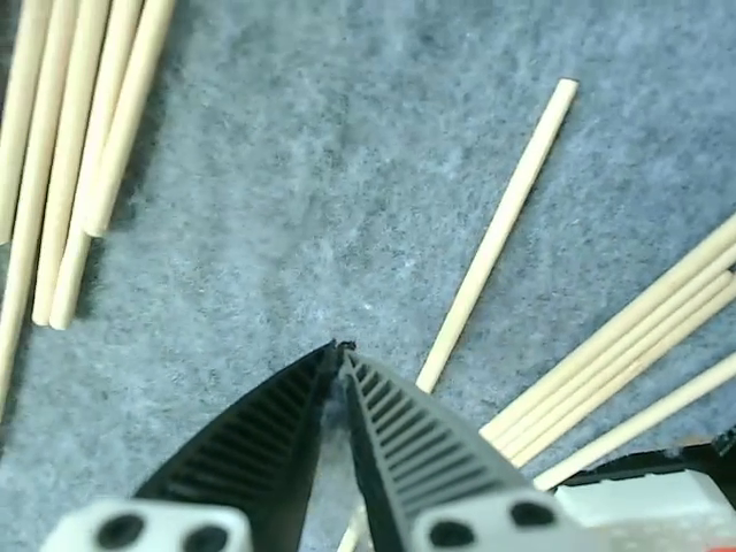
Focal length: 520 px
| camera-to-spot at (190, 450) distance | 9.0 centimetres |
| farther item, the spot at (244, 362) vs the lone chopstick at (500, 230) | The spot at (244, 362) |
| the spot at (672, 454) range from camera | 18.6 centimetres |
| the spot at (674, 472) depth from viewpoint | 18.9 centimetres |
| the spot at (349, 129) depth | 13.3 centimetres |
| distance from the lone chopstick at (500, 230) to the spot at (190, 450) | 9.7 centimetres |
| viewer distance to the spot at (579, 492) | 18.9 centimetres |
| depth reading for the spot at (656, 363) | 16.6 centimetres |
